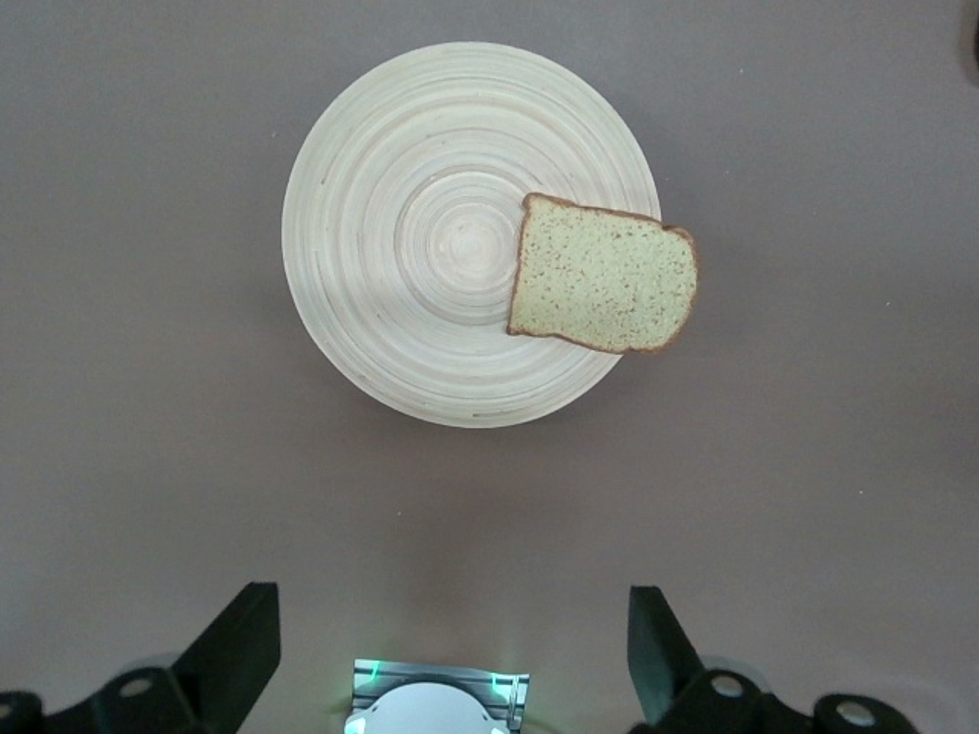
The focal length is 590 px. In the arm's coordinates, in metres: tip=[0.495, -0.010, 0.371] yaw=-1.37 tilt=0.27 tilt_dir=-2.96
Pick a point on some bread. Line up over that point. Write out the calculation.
Bread: pixel (606, 279)
Spot straight below the gripper: (482, 293)
Error right in the image: about 0.099 m
Error up in the image: about 0.019 m
Image right, in the arm's axes = (cos(yaw), sin(yaw)) = (cos(-1.37), sin(-1.37)) = (0.199, -0.980)
Image up, in the arm's axes = (-sin(yaw), cos(yaw)) = (0.980, 0.199)
Move = error right * image right + error up * image up = 0.099 * (0.199, -0.980) + 0.019 * (0.980, 0.199) = (0.038, -0.093) m
Goal = tip + move = (0.495, -0.010) + (0.038, -0.093) = (0.533, -0.103) m
Distance to move = sqrt(0.038^2 + (-0.093)^2) = 0.100 m
Lined up already (within 0.02 m)? 0.100 >= 0.02, so no
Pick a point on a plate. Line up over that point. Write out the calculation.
Plate: pixel (416, 168)
Spot straight below the gripper: (482, 293)
Error right in the image: about -0.049 m
Error up in the image: about 0.104 m
Image right, in the arm's axes = (cos(yaw), sin(yaw)) = (cos(-1.37), sin(-1.37)) = (0.199, -0.980)
Image up, in the arm's axes = (-sin(yaw), cos(yaw)) = (0.980, 0.199)
Move = error right * image right + error up * image up = -0.049 * (0.199, -0.980) + 0.104 * (0.980, 0.199) = (0.092, 0.069) m
Goal = tip + move = (0.495, -0.010) + (0.092, 0.069) = (0.587, 0.059) m
Distance to move = sqrt(0.092^2 + 0.069^2) = 0.115 m
Lined up already (within 0.02 m)? 0.115 >= 0.02, so no
